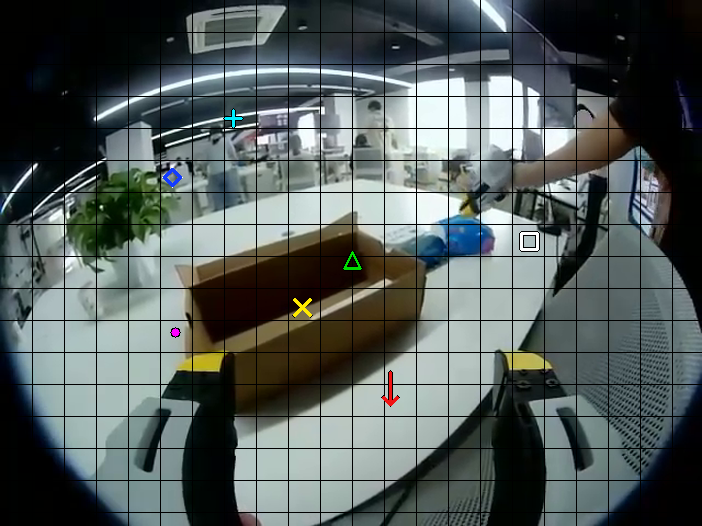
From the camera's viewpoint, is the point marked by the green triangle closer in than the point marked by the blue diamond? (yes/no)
Yes.
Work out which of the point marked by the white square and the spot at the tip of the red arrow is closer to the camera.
The spot at the tip of the red arrow.
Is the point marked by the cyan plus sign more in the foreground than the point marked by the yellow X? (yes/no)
No.
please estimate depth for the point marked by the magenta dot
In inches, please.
11.3 inches.
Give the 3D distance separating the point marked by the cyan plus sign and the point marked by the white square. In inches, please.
270.4 inches.
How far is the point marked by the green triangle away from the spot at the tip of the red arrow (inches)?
9.8 inches.
